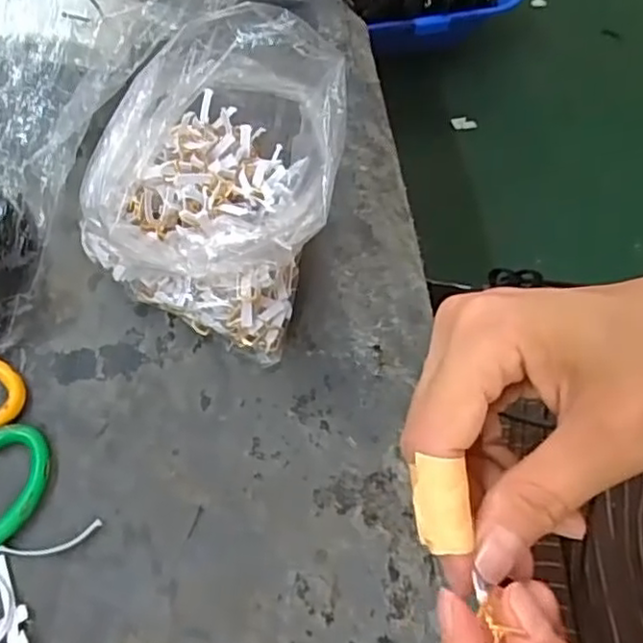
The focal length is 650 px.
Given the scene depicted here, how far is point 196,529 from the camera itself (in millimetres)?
327

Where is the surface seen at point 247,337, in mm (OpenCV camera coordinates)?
(-42, 8, 359)

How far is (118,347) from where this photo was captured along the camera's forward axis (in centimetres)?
35.9

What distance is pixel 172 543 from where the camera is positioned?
322 mm

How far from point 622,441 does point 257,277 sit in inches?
7.67

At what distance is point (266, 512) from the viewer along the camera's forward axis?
33.6cm

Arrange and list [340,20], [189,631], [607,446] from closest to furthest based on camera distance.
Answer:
[607,446] < [189,631] < [340,20]

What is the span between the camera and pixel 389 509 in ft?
1.135

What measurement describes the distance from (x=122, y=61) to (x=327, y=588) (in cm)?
29.9

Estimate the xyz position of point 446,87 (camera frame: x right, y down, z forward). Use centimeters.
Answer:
(27.5, -53.1, 147.2)

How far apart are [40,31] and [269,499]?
0.321 metres

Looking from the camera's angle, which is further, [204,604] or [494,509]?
[204,604]

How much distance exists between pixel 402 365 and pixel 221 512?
12.6 centimetres

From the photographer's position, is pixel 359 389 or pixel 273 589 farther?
pixel 359 389

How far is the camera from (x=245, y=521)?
1.091 feet

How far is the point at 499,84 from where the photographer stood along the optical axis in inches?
59.09

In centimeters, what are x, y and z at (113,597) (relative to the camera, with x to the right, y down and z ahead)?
(-9.9, 12.8, 30.8)

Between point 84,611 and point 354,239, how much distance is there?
250mm

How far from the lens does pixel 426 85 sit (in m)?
1.448

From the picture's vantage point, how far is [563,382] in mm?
213

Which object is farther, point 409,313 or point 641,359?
point 409,313

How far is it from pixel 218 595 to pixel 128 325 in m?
0.148

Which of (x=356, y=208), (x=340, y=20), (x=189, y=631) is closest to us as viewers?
(x=189, y=631)
